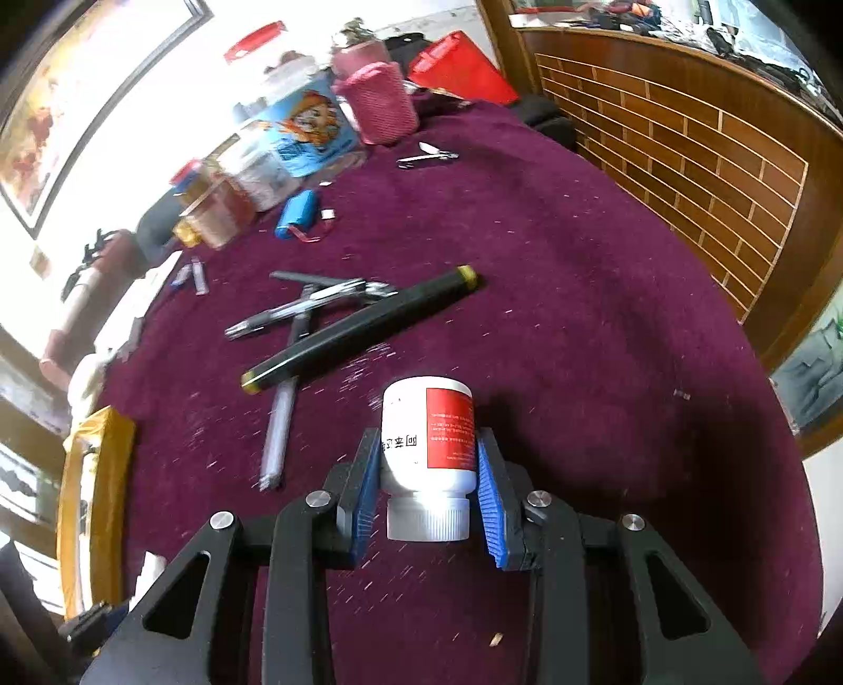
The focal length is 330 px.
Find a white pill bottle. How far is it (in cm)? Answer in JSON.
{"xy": [428, 465], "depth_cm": 9.6}
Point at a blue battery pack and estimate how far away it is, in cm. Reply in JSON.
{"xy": [300, 210], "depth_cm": 29.4}
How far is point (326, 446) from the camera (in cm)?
16.1
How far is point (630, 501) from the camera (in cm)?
9.8
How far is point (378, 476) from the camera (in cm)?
10.2
